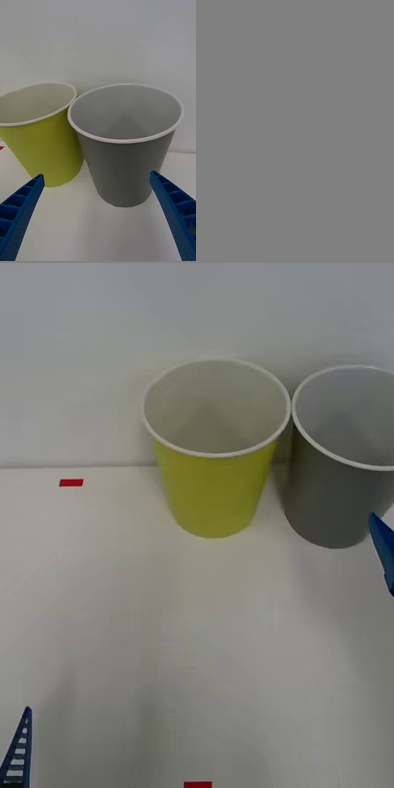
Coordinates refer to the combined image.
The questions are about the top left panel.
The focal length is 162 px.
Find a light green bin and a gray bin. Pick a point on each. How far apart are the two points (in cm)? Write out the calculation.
Light green bin: at (38, 143), depth ≈ 32.4 cm
Gray bin: at (124, 150), depth ≈ 23.2 cm
Gap across the image ≈ 15.8 cm
Depth gap = 32.4 - 23.2 = 9.2 cm
Distance = √(gap across the image² + depth gap²) = √(15.8² + 9.2²) = 18.3 cm
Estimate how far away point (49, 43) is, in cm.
36.7
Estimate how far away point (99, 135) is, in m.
0.418
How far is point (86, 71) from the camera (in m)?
0.396
